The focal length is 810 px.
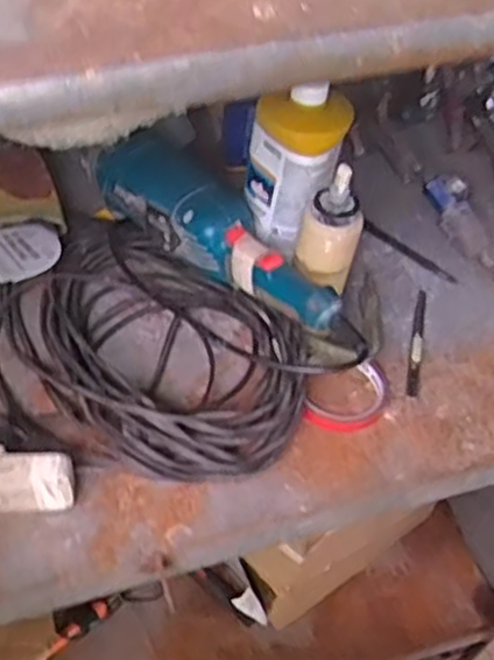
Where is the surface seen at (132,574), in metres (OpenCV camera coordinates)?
(-0.094, 0.199, 0.644)

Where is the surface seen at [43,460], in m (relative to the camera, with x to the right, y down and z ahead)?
(-0.162, 0.104, 0.625)

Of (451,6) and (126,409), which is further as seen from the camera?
(126,409)

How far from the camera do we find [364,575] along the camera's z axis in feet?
4.11

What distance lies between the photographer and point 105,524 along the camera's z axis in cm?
66.0

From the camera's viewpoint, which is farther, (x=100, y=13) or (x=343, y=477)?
(x=343, y=477)

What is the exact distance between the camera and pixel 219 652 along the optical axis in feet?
3.75

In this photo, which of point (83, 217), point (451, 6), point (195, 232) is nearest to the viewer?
point (451, 6)

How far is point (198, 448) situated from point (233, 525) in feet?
0.24

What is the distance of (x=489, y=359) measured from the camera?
0.83m

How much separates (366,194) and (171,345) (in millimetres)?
345

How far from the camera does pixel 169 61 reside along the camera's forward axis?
287 millimetres

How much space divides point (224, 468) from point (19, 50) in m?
0.46

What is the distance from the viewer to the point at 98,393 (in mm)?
706

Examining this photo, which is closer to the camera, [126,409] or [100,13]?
[100,13]

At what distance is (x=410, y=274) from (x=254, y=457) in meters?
0.31

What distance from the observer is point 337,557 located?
1140 mm

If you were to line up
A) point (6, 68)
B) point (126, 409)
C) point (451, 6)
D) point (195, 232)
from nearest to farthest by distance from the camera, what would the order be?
point (6, 68), point (451, 6), point (126, 409), point (195, 232)

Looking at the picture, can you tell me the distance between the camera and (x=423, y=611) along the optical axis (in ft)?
4.06

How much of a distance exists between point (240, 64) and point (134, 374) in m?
0.49

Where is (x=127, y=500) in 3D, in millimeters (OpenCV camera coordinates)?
(-102, 146, 674)

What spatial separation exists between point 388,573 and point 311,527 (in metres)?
0.62

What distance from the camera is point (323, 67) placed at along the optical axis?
314 mm
